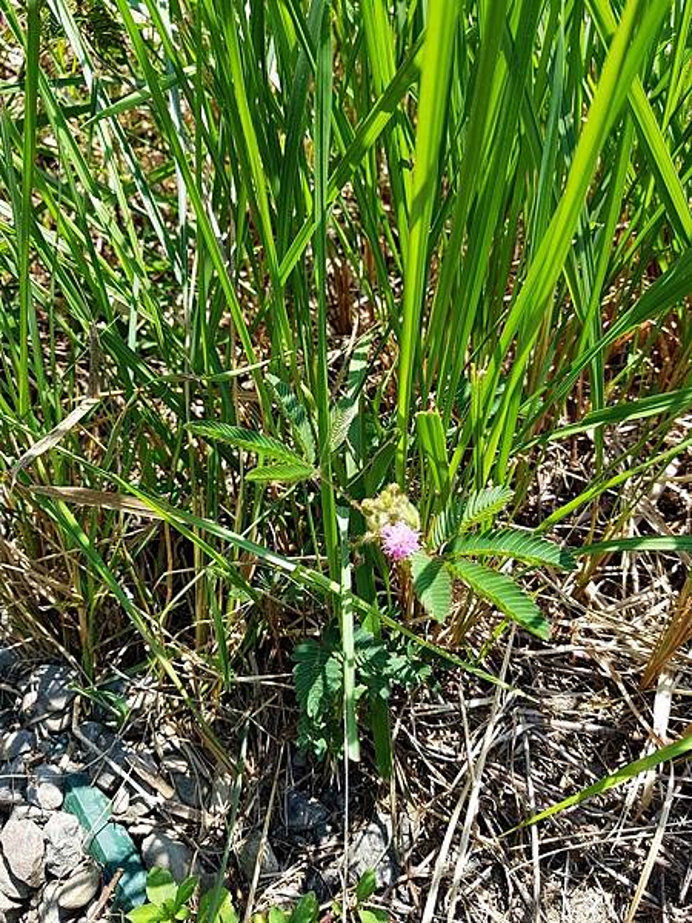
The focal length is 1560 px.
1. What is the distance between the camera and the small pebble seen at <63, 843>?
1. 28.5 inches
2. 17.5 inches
1
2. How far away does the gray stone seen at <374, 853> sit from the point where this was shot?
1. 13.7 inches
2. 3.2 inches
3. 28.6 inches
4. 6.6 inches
3
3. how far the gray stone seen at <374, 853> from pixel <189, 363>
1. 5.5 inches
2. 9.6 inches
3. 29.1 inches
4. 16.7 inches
2
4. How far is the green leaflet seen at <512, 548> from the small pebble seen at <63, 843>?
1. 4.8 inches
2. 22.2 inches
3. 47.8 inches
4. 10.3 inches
4
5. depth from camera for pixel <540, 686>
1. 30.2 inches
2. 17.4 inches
1
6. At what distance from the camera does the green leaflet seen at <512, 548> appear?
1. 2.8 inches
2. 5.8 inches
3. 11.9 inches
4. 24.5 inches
4
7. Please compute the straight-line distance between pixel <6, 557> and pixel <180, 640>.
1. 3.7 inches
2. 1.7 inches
1
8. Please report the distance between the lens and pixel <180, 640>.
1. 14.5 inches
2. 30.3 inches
2
